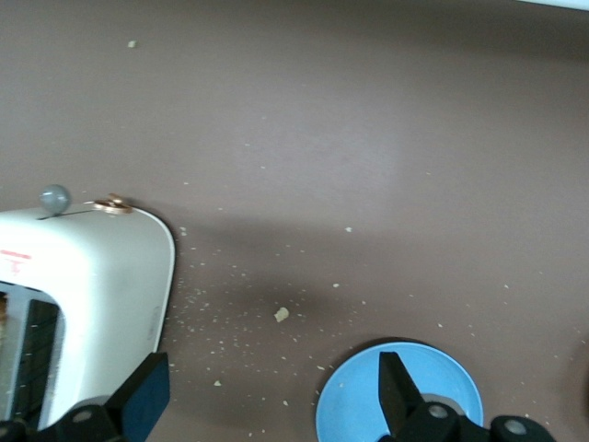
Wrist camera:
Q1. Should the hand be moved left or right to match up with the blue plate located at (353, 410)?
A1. Right.

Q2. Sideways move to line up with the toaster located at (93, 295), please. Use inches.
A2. Left by 5.9 in.

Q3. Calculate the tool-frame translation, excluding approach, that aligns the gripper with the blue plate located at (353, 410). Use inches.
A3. Right by 3.1 in, down by 7.6 in.

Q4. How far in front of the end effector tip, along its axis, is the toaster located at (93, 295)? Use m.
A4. Roughly 0.111 m.

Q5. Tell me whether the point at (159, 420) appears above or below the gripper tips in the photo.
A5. Below.

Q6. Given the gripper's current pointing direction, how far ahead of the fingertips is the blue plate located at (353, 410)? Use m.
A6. Roughly 0.261 m.

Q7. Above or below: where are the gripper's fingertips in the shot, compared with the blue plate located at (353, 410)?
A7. Above.

